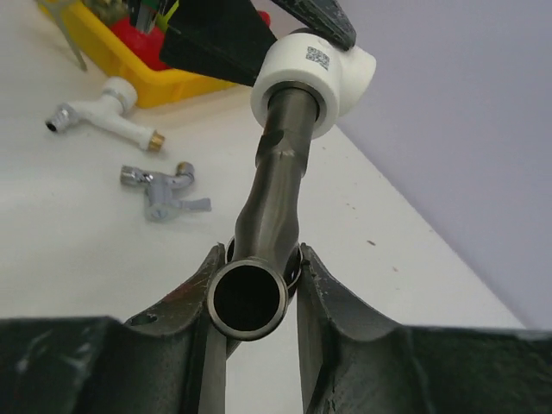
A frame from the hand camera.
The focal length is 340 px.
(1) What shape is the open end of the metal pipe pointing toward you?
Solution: The open end is round.
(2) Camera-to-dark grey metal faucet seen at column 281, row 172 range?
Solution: about 11.3 centimetres
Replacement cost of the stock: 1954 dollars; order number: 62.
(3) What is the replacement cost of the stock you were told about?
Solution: 1954 dollars
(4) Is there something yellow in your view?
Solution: Yes, there is a yellow container near the top left.
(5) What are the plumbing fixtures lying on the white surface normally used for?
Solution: They are used to turn a flow of water on and off.
